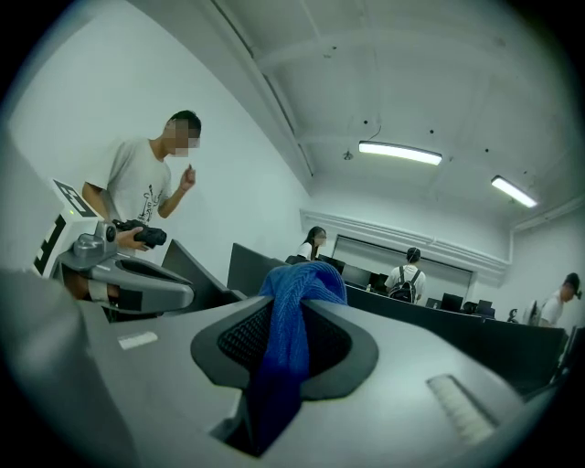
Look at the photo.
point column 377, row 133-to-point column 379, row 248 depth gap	3.3 feet
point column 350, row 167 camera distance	9.5 feet
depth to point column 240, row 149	4.7 feet
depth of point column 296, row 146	8.7 feet
